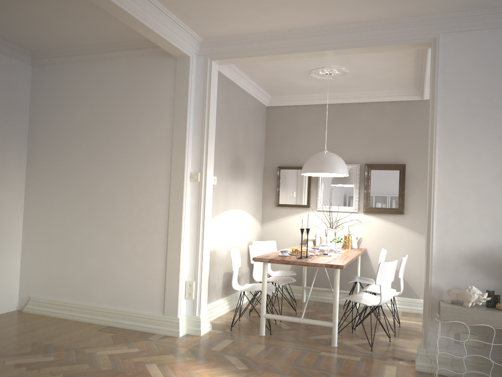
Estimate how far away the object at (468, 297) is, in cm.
315.0
